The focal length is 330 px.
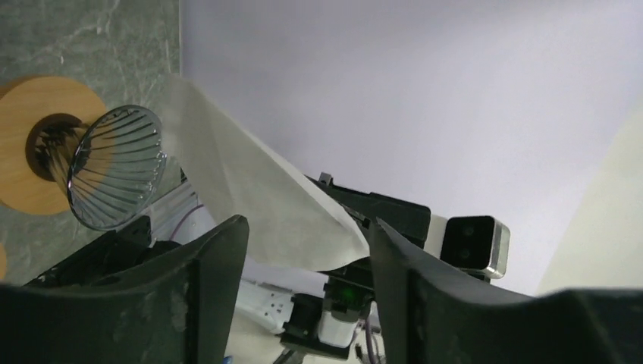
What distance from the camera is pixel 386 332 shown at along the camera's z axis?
0.350 feet

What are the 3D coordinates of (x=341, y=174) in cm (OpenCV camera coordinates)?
(4.8, -2.1, 75.2)

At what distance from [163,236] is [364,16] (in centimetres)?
63.0

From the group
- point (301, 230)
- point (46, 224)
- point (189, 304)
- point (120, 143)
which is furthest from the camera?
point (46, 224)

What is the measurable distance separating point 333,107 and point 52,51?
1.529 ft

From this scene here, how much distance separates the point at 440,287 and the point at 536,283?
0.888m

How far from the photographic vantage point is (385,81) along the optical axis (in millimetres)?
662

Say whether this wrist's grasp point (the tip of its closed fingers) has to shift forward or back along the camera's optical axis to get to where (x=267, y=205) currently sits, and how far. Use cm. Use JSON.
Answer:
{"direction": "forward", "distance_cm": 3.2}

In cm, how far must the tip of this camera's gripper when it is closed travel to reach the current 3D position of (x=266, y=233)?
4.2

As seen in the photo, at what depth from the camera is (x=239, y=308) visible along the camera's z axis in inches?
21.68

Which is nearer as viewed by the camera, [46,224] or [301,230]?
[301,230]

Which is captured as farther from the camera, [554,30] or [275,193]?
[554,30]

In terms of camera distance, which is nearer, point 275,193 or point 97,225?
point 275,193

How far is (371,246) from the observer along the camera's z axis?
5.26 inches

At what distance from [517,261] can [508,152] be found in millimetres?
273

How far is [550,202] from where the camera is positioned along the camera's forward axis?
2.302ft

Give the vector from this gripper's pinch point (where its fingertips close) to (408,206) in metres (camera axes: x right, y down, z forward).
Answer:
(0.071, -0.001, 0.092)

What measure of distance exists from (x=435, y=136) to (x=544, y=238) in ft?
1.146

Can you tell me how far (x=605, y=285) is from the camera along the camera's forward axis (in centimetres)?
80.6

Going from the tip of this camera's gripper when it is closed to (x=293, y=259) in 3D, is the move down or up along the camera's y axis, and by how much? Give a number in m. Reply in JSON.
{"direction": "down", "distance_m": 0.023}

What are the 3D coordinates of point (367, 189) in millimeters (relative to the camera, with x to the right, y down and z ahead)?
(107, 14, 755)

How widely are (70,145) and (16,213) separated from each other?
9.62 inches

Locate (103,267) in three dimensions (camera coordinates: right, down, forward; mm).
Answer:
(-365, 140, 545)

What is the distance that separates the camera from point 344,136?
28.23 inches

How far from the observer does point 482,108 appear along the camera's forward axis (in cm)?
65.3

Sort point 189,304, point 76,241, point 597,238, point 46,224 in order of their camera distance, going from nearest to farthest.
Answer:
point 189,304 → point 46,224 → point 76,241 → point 597,238

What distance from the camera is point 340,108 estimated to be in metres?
0.697
